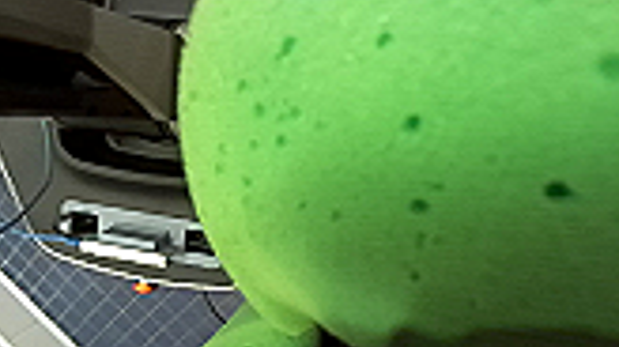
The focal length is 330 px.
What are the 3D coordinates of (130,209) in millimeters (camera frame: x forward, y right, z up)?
(385, -214, -43)

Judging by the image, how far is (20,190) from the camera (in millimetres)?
402

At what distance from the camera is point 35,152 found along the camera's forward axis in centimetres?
38.8

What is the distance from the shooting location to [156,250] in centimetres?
37.4

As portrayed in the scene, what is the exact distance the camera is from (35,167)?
0.392 meters

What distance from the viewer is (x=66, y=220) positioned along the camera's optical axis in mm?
401

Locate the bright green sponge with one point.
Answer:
(409, 167)

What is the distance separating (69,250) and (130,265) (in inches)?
3.26

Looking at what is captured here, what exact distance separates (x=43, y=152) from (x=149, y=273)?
0.193 m

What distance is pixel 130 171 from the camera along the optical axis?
35.9cm

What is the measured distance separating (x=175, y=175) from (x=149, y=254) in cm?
9.5

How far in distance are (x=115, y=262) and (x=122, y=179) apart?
10.7 cm

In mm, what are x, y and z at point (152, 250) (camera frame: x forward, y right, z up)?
(371, -179, -89)

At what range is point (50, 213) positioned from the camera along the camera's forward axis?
0.402 meters

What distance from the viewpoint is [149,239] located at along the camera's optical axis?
1.223 feet
